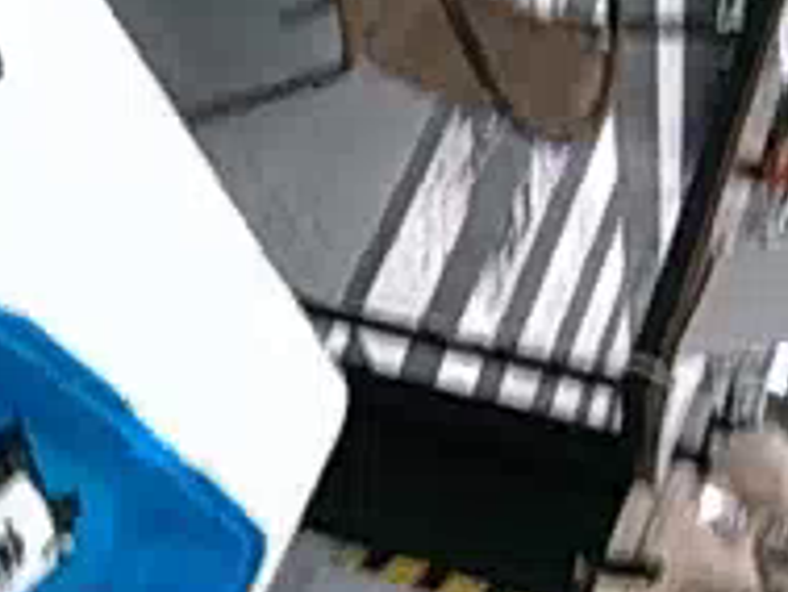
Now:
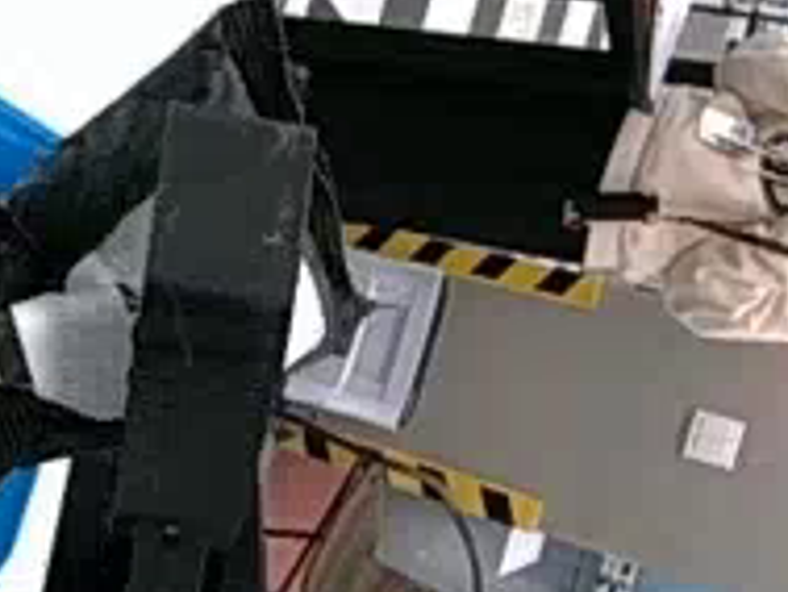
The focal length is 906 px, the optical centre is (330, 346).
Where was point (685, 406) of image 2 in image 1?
out of view
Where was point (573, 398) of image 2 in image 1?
out of view
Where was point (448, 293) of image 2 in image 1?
out of view
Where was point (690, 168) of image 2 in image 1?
[689, 546]
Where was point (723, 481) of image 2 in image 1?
out of view
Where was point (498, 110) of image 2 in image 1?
[515, 468]
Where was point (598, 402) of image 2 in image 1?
out of view
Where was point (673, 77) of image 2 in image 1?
[672, 459]
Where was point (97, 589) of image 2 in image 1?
out of view
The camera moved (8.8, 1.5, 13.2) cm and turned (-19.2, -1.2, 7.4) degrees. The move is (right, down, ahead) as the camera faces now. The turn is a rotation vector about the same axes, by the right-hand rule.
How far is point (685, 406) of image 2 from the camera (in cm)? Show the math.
In image 1: out of view, so can't triangulate
Estimated depth ≈ 223.3 cm
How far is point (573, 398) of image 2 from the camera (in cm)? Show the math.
In image 1: out of view, so can't triangulate
Estimated depth ≈ 234.5 cm
